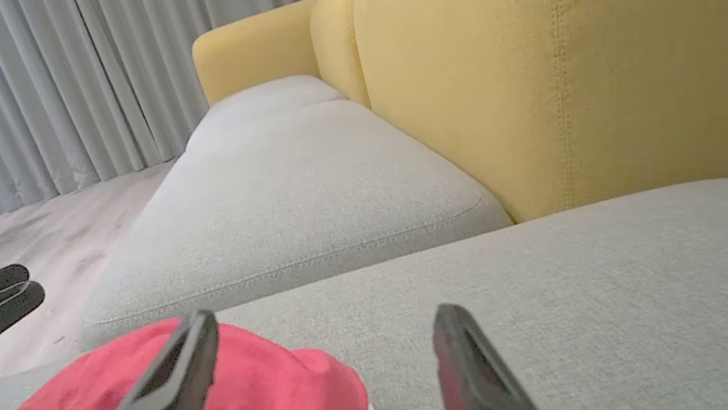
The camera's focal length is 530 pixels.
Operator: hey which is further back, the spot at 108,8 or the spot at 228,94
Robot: the spot at 108,8
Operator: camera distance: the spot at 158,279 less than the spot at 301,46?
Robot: yes
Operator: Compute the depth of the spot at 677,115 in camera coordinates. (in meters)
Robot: I'd estimate 0.6 metres.
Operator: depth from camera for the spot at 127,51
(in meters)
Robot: 3.5 metres, roughly.
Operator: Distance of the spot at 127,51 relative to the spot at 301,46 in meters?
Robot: Looks like 1.4 metres.
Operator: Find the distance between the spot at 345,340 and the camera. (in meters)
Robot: I'd estimate 0.3 metres.
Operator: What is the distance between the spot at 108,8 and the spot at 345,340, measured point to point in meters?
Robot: About 3.7 metres apart.
